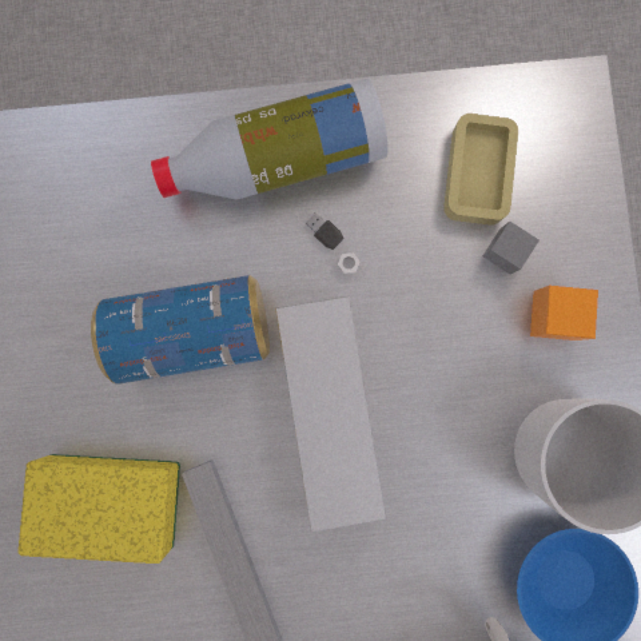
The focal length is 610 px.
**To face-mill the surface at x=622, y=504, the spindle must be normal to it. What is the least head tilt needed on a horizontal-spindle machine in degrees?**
3 deg

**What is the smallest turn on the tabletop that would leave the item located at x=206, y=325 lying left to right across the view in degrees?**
9 deg

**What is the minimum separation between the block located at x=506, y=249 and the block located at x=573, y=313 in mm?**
23 millimetres

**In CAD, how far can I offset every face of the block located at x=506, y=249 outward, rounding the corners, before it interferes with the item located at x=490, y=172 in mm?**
5 millimetres

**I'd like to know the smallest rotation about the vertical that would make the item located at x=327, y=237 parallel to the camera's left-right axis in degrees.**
43 deg

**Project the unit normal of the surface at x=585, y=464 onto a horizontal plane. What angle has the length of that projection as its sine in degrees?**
0 deg

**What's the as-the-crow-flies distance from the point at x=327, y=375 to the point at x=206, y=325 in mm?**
100 millimetres

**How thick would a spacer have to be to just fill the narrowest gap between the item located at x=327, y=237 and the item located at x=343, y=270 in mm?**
8 millimetres

